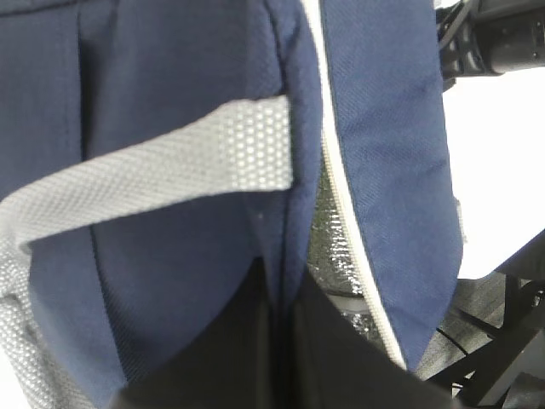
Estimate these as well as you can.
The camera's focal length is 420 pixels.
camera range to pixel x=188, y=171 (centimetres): 11.1
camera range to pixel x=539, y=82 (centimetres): 46.0
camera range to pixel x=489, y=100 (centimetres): 43.0
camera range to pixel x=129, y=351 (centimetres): 13.8
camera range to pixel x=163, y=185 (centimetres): 11.4
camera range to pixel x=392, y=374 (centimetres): 6.5
